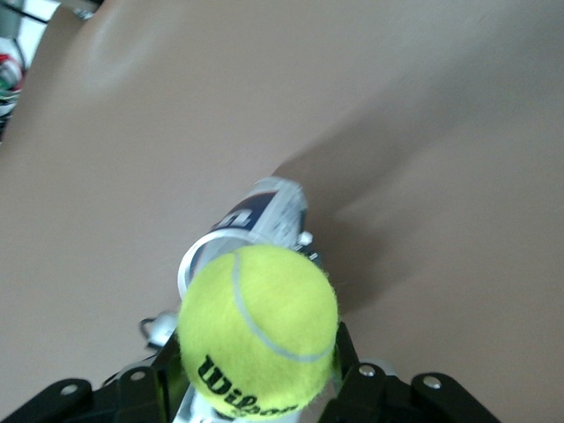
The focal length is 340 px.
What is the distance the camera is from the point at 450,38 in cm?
32.9

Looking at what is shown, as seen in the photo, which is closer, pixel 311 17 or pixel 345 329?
pixel 345 329

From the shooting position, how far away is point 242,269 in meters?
0.136

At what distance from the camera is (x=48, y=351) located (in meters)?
0.597

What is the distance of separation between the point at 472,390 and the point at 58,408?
48.0cm

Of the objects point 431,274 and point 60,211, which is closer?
point 431,274

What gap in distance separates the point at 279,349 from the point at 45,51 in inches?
19.50

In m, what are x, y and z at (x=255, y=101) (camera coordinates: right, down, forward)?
(-0.033, -0.127, 0.390)

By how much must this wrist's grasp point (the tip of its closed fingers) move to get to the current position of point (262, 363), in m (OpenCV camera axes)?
(0.003, -0.007, -0.044)

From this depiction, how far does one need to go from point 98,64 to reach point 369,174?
0.354 metres

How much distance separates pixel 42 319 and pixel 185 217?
35.6cm

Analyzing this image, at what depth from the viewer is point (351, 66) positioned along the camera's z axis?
1.174ft

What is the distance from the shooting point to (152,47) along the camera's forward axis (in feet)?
1.293

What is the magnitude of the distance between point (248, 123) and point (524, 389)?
0.464 m

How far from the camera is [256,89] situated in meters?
0.386

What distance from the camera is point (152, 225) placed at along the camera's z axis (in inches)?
18.36

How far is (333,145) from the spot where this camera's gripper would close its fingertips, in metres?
0.269

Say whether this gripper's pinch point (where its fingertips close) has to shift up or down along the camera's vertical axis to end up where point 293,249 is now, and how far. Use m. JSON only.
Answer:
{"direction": "up", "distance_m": 0.027}

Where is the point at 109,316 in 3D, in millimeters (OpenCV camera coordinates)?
(-276, 165, 536)

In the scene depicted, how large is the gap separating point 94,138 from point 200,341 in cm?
41.7

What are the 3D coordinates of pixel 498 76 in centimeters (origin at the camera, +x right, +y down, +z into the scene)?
(20.9, -13.3, 32.9)

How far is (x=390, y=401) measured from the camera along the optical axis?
104 millimetres

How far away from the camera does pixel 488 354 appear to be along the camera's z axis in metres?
0.413

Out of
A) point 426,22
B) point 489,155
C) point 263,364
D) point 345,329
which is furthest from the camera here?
point 489,155

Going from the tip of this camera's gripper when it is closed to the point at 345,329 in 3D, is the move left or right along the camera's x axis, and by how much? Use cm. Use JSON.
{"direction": "right", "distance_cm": 3.8}

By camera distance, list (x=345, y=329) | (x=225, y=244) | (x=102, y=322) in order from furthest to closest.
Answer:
1. (x=102, y=322)
2. (x=225, y=244)
3. (x=345, y=329)

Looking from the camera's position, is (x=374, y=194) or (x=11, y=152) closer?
(x=374, y=194)
